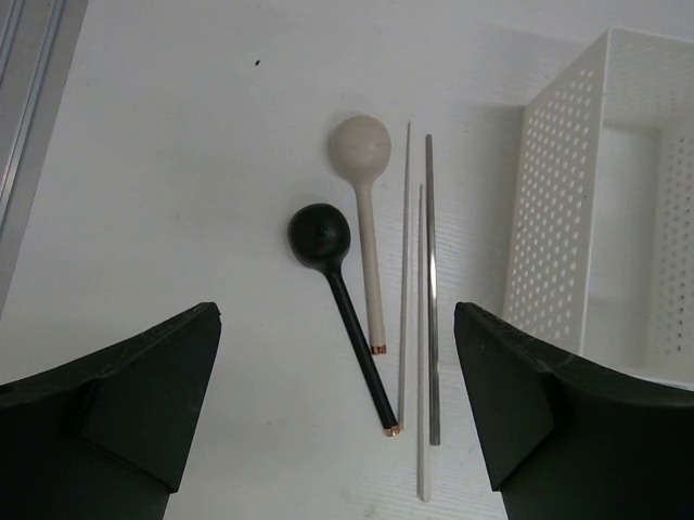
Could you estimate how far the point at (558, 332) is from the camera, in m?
0.245 m

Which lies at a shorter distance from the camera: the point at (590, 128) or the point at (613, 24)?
The point at (590, 128)

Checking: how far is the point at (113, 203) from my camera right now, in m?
0.307 m

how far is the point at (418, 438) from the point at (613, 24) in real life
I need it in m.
0.376 m

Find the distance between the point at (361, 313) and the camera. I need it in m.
0.315 m

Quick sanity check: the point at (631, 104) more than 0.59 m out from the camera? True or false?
False

